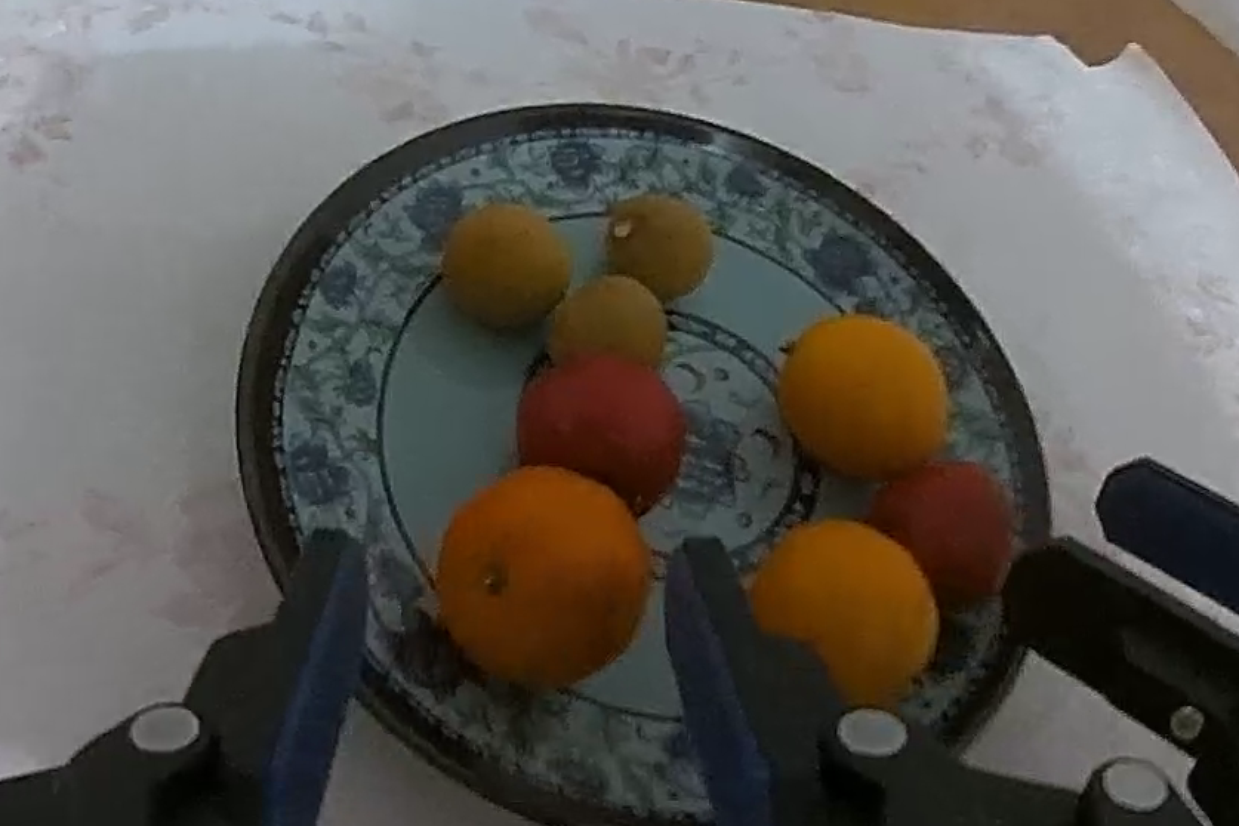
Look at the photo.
From the camera's view, to reach the blue-patterned plate near <369, 406>, which way must the red apple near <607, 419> travel horizontally?
a. left
b. right
a.
Compared with 0.6 inches, is the orange near <542, 579> wider?
a. No
b. Yes
b.
Moving the red apple toward the orange near <542, 579>: up or down, as seen in the picture?
a. down
b. up
a.
Taking the orange near <542, 579> as the starting point, is the blue-patterned plate near <369, 406> up or down in the frame?
a. up
b. down
a.
